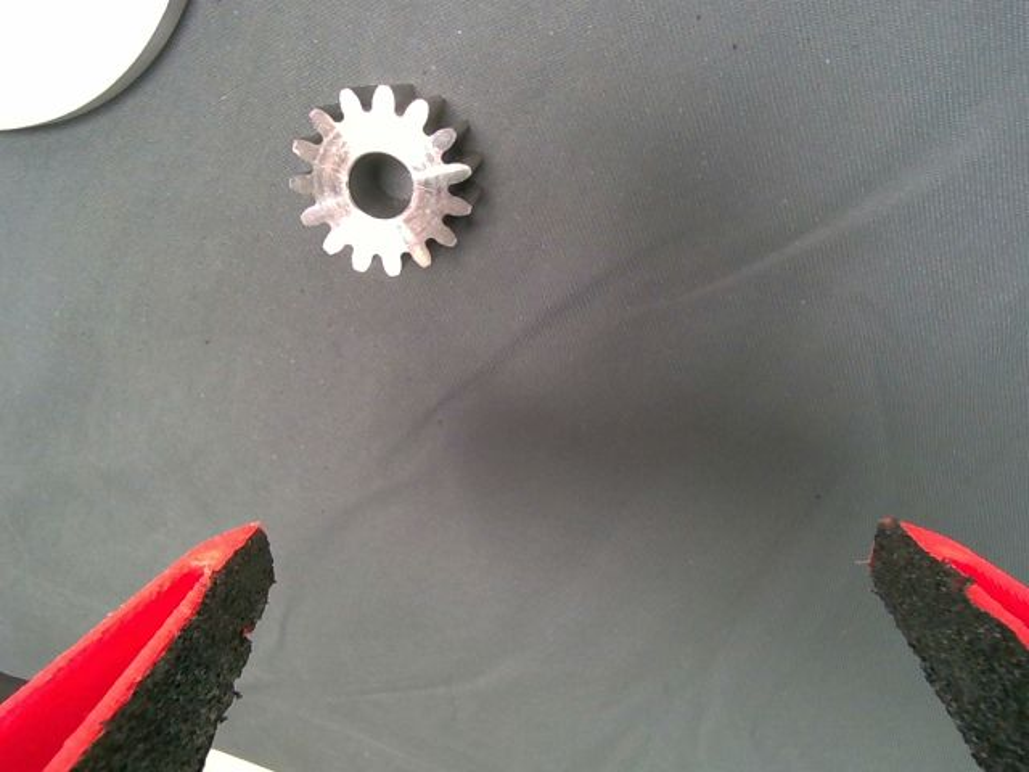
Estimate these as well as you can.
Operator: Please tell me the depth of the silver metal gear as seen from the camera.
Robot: 0.131 meters
